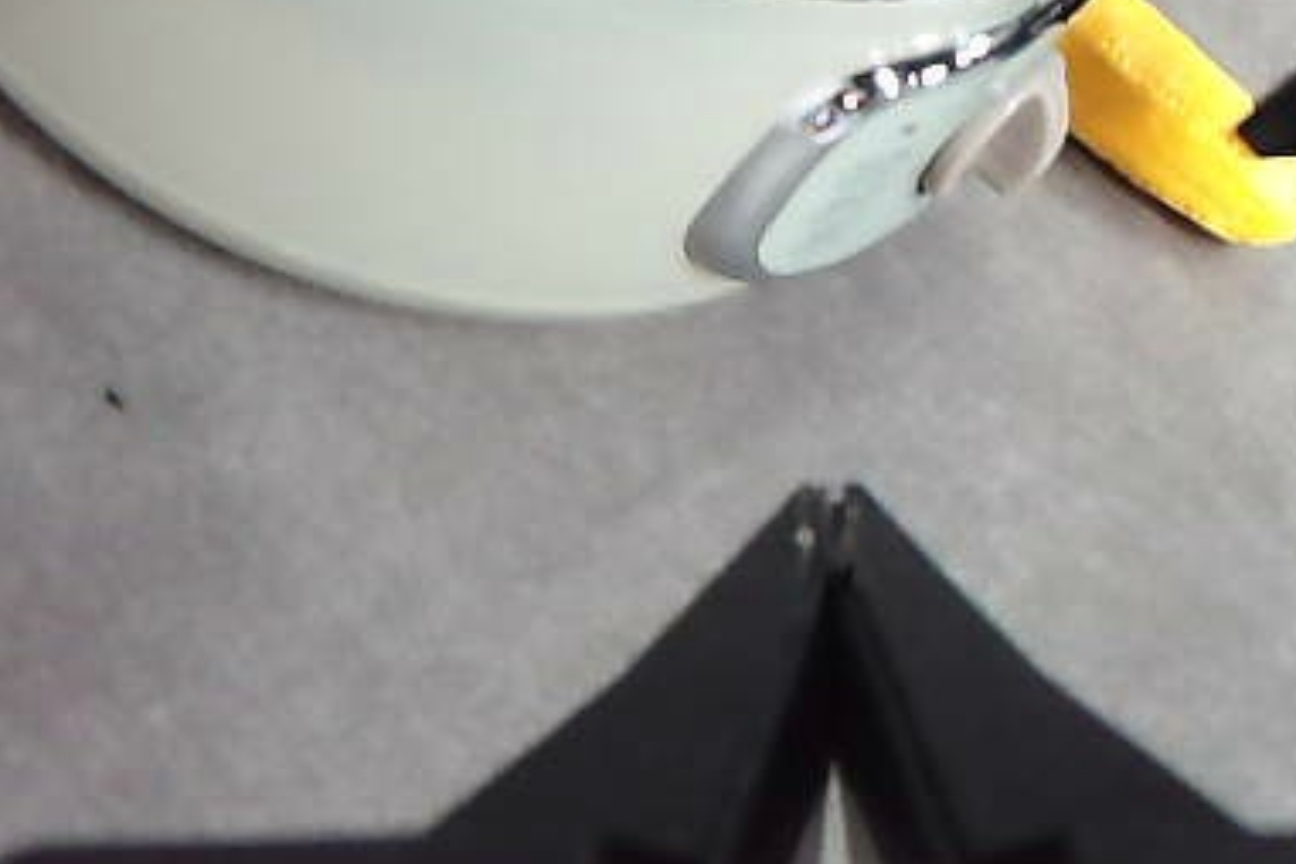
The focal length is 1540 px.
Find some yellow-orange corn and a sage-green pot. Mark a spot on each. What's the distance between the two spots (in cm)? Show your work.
Yellow-orange corn: at (1178, 127), depth: about 43.3 cm
Sage-green pot: at (365, 59), depth: about 23.9 cm
Difference across the image: about 17.0 cm
Depth difference = 43.3 - 23.9 = 19.4 cm
Straight-line distance = sqrt(difference across the image^2 + depth difference^2) = sqrt(17.0^2 + 19.4^2) = 25.8 cm
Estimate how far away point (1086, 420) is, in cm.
40.5
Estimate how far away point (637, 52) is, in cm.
23.6
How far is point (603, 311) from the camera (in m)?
0.310
